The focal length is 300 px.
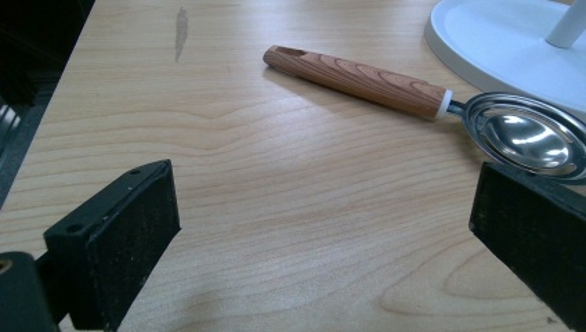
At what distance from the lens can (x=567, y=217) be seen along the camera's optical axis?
0.06m

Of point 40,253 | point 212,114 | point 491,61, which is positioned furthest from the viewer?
point 491,61

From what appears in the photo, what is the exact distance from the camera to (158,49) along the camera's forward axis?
0.718 feet

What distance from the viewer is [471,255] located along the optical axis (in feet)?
0.42

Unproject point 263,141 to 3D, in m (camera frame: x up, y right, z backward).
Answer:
(0.013, -0.016, -0.164)

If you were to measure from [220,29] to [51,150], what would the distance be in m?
0.15

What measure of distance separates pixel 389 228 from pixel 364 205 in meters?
0.01

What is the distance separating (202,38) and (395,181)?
0.18 metres

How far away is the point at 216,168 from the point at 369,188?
7.7cm

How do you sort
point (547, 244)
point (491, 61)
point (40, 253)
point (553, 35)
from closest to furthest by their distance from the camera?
point (547, 244) < point (40, 253) < point (491, 61) < point (553, 35)

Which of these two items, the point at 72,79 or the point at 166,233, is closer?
the point at 166,233

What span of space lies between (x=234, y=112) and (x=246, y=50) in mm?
73

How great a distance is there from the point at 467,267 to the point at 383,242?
0.116 ft

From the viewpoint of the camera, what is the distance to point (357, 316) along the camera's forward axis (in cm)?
10.9

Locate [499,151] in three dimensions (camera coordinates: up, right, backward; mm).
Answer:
(8, 110, -158)

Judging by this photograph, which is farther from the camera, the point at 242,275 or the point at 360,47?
the point at 360,47

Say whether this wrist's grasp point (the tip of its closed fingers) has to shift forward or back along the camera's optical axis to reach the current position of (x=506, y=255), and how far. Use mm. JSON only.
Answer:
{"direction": "back", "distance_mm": 35}

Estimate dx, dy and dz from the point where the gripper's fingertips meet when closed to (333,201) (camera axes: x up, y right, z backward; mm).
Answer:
(-9, 10, -28)

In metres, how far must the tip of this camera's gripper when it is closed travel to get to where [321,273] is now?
0.04

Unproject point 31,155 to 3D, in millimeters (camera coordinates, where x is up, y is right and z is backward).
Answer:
(5, -130, -148)

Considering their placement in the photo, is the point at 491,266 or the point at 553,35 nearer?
the point at 491,266

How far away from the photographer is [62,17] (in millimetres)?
966

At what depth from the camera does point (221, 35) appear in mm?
238

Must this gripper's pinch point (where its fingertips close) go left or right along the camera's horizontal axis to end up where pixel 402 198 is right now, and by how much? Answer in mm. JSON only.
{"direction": "right", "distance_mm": 44}

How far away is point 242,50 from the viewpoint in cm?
22.6

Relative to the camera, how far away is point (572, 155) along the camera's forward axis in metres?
0.16

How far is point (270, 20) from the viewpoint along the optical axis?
26.3 centimetres
